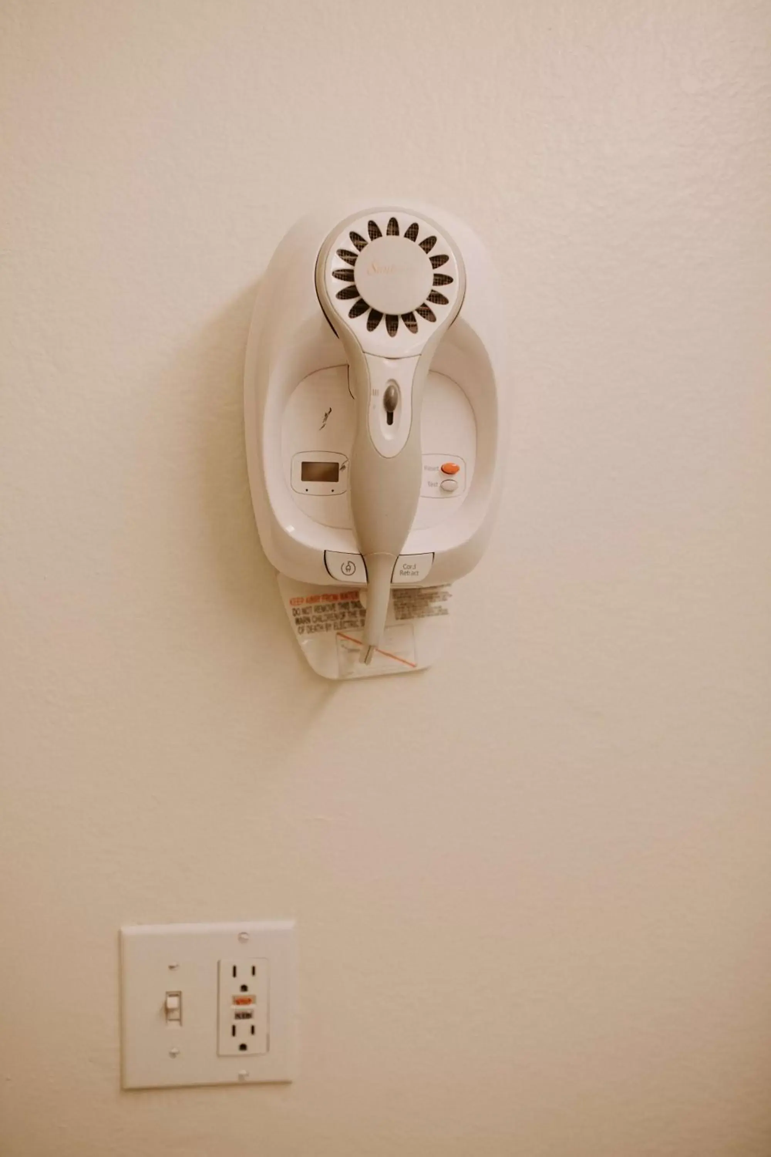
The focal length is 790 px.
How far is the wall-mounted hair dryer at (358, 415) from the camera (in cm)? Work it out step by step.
Opposite edges: (373, 206), (373, 677)
Real size ~ 38.0 cm
Size in pixels = 677 - 206 = 471 px
Depth = focal length * real size / size in pixels = 790 * 38.0 / 471 = 63.7 cm
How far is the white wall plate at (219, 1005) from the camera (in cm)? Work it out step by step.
Opposite edges: (120, 1005), (296, 1005)
Real size ~ 16.0 cm
Size in pixels = 296 - 120 = 176 px
Depth = focal length * real size / size in pixels = 790 * 16.0 / 176 = 71.8 cm
